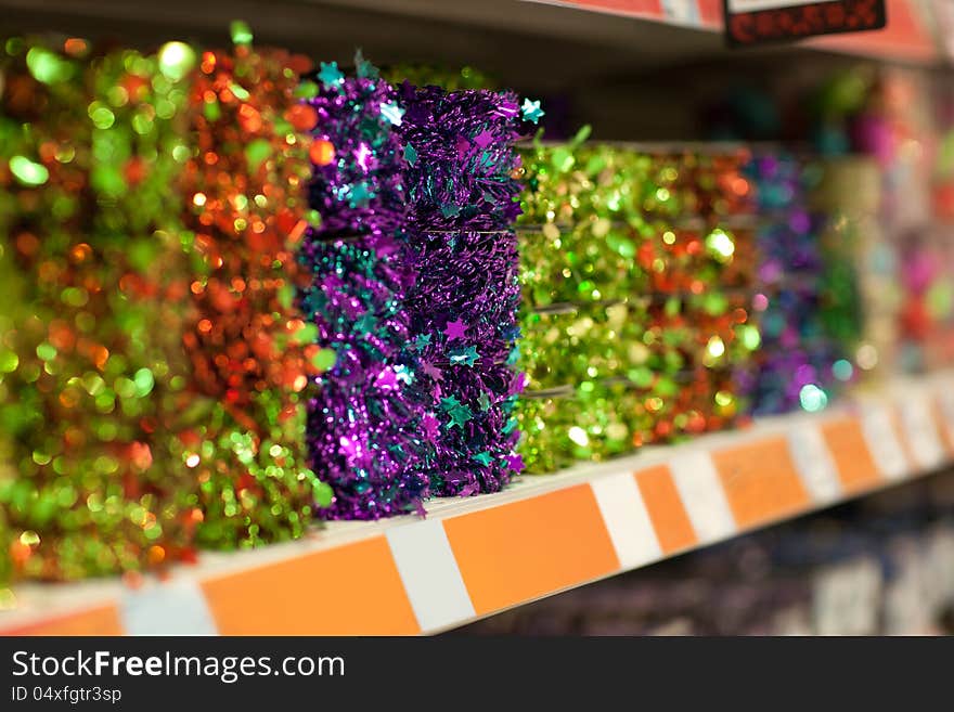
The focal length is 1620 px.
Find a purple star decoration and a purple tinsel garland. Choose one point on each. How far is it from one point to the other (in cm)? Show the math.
Purple star decoration: at (412, 295), depth: about 67.0 cm
Purple tinsel garland: at (361, 305), depth: about 63.7 cm
Difference in the image plane: about 1.9 cm
Depth difference = 67.0 - 63.7 = 3.3 cm
Distance = sqrt(difference in the image plane^2 + depth difference^2) = sqrt(1.9^2 + 3.3^2) = 3.8 cm
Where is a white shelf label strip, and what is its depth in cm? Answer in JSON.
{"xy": [430, 574], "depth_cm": 63.3}
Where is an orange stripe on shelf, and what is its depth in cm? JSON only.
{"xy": [317, 595], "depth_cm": 59.2}
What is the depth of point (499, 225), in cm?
69.7
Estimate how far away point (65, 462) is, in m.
0.546
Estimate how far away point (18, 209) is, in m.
0.540
